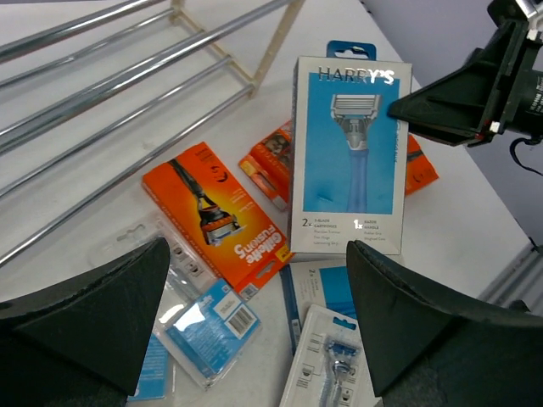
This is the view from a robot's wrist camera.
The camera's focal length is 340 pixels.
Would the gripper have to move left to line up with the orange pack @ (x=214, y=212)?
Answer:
Yes
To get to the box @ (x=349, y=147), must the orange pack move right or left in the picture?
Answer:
right
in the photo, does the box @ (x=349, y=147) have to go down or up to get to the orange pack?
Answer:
down
